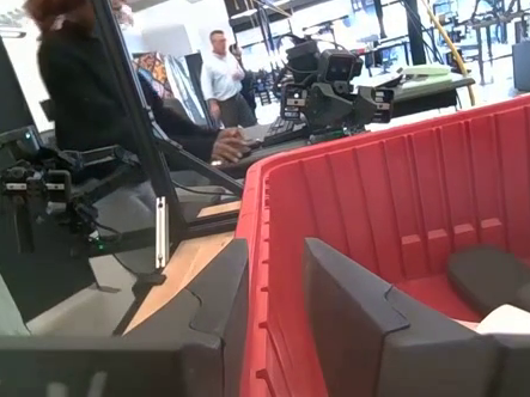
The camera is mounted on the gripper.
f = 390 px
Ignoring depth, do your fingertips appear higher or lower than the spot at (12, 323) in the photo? higher
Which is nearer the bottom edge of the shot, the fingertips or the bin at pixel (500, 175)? the fingertips
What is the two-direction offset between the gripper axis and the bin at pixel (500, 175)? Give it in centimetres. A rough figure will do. 28 right and 9 down
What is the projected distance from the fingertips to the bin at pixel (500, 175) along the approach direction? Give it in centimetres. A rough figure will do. 32
